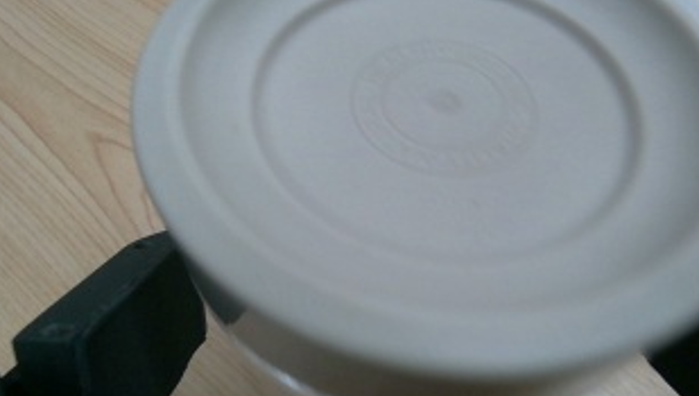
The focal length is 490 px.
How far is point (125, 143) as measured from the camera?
168 mm

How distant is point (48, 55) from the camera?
194 millimetres

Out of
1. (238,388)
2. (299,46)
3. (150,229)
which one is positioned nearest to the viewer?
(299,46)

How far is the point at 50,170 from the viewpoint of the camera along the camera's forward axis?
0.16m

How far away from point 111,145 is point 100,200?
22 mm

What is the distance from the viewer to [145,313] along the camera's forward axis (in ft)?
0.24

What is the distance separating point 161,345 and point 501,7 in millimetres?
86

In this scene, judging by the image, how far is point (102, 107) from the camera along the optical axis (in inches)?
6.99

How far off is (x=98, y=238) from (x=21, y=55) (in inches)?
3.75

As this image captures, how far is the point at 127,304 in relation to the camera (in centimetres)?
6.9

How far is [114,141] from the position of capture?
0.17m

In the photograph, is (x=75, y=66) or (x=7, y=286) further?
(x=75, y=66)

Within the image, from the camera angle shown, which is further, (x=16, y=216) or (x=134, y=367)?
(x=16, y=216)

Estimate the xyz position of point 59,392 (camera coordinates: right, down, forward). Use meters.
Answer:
(-0.035, 0.024, 0.061)

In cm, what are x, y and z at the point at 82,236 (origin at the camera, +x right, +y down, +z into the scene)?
(-7.9, 1.2, 14.8)

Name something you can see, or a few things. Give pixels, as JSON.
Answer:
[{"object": "container", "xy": [446, 164]}]

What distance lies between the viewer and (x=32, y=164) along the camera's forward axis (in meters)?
0.16

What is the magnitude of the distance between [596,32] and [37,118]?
0.17m
